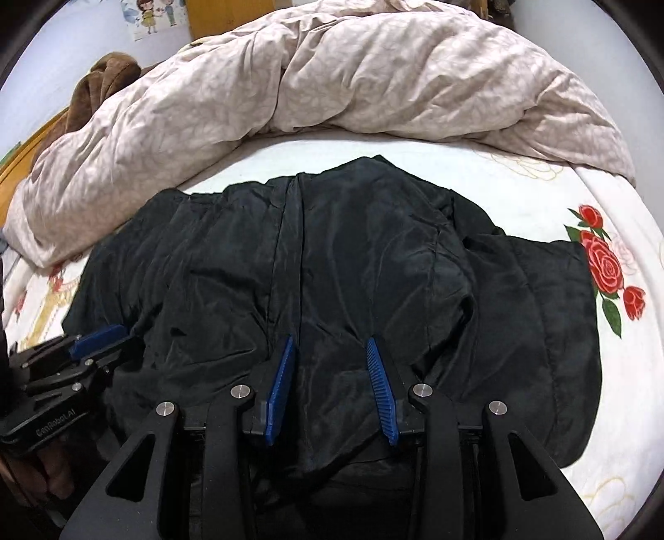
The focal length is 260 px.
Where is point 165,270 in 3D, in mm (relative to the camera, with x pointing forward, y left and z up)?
(148, 113, 6)

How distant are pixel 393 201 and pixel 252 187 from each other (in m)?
0.109

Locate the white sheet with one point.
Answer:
(581, 200)

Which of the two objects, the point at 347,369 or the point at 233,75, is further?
the point at 233,75

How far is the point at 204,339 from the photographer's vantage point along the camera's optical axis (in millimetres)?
113

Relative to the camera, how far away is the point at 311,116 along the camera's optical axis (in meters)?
0.377

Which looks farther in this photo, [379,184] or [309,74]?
[309,74]

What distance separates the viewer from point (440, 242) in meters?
0.130

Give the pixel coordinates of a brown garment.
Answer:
(103, 82)

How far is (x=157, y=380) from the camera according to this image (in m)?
0.104

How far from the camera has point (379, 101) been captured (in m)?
0.315

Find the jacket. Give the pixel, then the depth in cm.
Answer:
[332, 258], 13.2 cm

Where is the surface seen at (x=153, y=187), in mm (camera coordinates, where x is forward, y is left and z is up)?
(341, 303, 156)

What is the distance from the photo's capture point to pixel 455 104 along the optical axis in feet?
0.935

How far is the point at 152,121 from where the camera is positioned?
0.269 meters

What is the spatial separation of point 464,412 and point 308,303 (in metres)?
0.085

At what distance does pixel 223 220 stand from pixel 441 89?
35.8cm

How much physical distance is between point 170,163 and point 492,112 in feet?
1.698

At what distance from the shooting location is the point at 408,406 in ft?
0.228

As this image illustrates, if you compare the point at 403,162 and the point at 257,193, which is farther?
the point at 403,162
